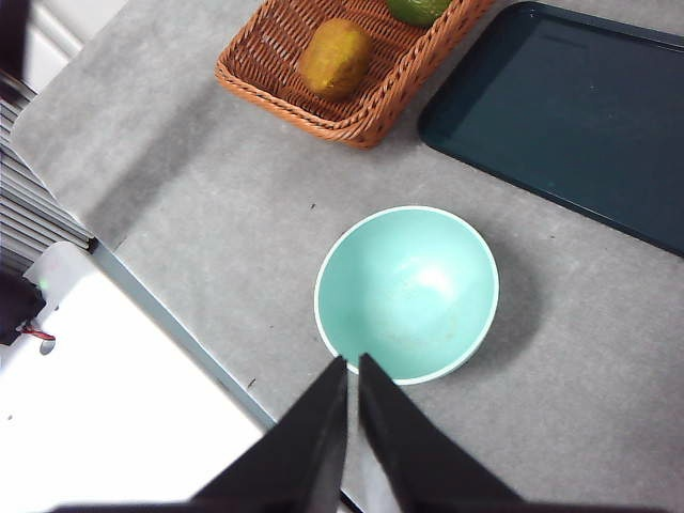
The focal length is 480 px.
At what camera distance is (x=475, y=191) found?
379 millimetres

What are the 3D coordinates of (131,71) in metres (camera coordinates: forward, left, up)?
(0.610, 0.275, 0.232)

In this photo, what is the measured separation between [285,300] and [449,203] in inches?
6.07

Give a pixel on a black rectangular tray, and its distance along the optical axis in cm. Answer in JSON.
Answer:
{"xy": [577, 107], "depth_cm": 37.4}

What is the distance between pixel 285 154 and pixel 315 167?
39mm

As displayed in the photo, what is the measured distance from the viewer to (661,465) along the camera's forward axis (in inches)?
10.56

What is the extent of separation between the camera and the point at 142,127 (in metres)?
0.555

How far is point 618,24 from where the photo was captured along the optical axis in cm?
38.9

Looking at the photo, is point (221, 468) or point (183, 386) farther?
point (183, 386)

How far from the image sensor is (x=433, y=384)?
33.1 cm

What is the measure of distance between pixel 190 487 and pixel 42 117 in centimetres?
53.6

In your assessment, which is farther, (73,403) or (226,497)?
(73,403)

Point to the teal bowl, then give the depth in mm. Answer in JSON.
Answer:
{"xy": [406, 294], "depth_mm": 360}

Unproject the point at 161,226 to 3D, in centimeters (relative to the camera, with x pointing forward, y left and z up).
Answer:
(47.8, 18.7, 2.9)

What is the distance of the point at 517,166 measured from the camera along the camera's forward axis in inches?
14.61

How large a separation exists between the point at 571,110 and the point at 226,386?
34.6cm

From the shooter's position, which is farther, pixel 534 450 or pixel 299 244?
pixel 299 244

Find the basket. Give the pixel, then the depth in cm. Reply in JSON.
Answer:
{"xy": [279, 55], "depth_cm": 48.8}

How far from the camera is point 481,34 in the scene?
43.7cm

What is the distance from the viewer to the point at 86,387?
16.68 inches
